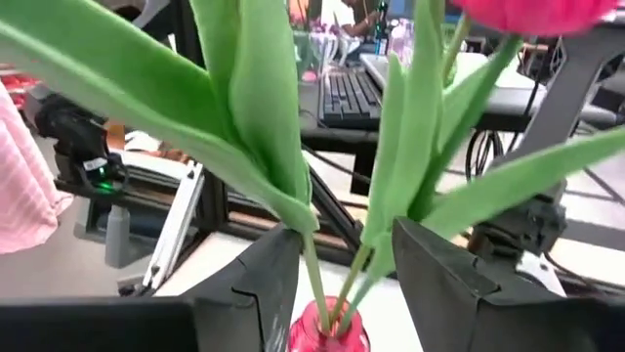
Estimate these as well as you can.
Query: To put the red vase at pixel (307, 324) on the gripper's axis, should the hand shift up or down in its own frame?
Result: Down.
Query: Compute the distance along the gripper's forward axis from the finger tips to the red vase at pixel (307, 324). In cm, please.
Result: 4.7 cm.
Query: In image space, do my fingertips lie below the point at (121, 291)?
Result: No.
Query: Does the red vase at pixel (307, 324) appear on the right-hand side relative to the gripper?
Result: No.
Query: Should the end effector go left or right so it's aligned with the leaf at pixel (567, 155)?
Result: Right.
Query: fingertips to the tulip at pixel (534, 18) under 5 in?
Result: Yes.
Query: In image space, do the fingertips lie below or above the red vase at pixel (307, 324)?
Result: Above.
